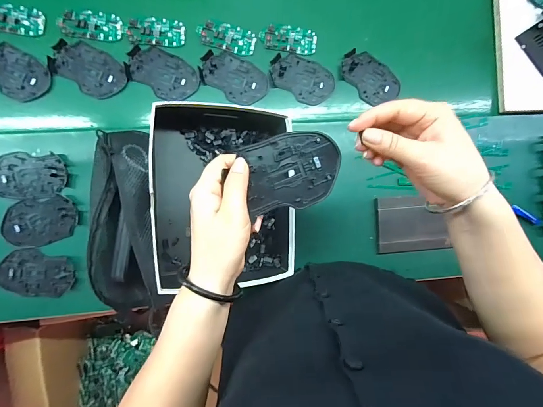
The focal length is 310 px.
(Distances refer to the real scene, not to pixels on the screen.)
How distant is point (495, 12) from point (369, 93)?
0.28m

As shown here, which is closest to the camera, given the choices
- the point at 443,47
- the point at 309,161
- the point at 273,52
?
the point at 309,161

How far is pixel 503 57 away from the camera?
0.54 m

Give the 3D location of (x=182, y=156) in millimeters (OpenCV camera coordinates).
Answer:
(-134, -73, 495)

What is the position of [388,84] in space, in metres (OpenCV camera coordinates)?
(0.213, -0.213, 0.547)

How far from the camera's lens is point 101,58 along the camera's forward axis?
53.4 centimetres

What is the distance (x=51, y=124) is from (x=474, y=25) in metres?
0.77

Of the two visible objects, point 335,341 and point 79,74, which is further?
point 79,74

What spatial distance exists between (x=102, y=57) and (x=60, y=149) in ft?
0.54

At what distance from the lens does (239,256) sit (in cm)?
28.5

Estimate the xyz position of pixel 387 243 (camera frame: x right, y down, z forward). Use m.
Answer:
(0.205, 0.071, 0.535)

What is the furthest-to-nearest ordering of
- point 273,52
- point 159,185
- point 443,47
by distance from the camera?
point 443,47, point 273,52, point 159,185

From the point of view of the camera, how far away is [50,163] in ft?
1.74

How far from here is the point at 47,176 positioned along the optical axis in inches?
20.93

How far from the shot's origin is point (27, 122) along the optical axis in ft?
1.74

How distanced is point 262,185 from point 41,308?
468 mm

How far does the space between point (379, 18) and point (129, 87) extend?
21.07 inches

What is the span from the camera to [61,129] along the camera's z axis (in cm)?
53.6

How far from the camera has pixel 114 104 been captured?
0.54m

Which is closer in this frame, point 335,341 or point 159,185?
point 335,341

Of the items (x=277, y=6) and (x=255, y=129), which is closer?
(x=255, y=129)

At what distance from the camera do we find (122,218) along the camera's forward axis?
46.7cm

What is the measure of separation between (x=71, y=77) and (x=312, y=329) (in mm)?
547
